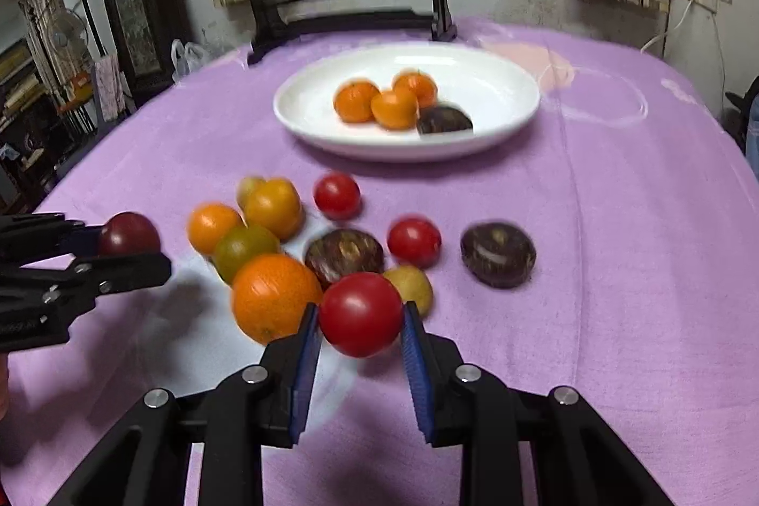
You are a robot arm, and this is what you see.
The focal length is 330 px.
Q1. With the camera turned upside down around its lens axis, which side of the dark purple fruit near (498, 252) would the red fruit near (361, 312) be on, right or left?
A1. right

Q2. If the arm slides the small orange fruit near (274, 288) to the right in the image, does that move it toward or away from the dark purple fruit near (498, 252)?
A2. toward

